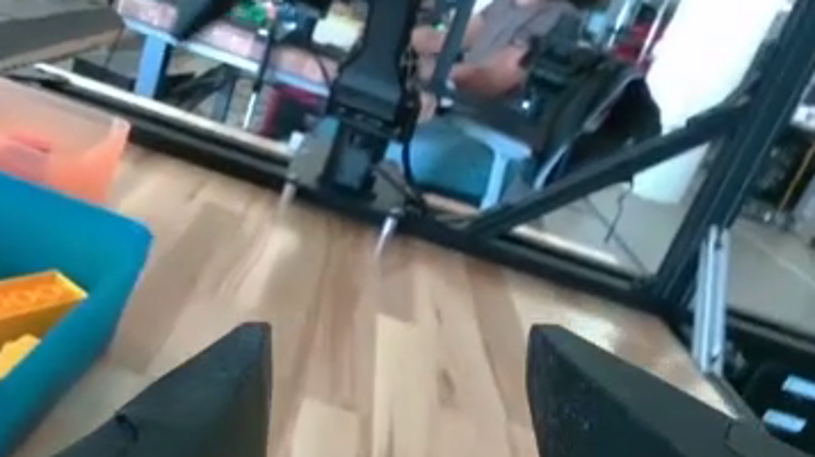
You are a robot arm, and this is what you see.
How should I move, left or right, to get my gripper in line with the orange block near (12, 307)?
Answer: Left
Along the approach axis only, how far from the fingertips to the orange block near (12, 307)?
Answer: 244 mm
